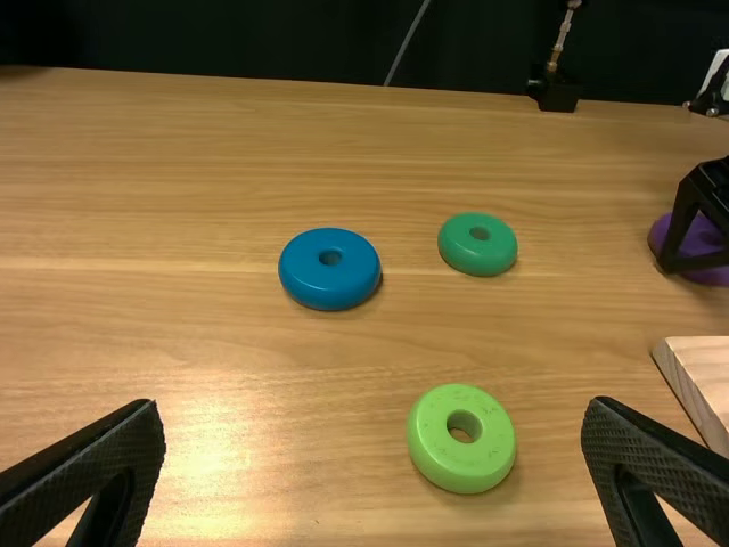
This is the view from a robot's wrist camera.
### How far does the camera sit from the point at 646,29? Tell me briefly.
Depth: 0.652m.

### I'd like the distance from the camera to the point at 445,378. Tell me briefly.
It's about 0.253m away.

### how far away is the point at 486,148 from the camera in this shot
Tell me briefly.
It's 0.467m away.

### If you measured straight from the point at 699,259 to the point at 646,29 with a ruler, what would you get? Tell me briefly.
Estimated: 0.531m.

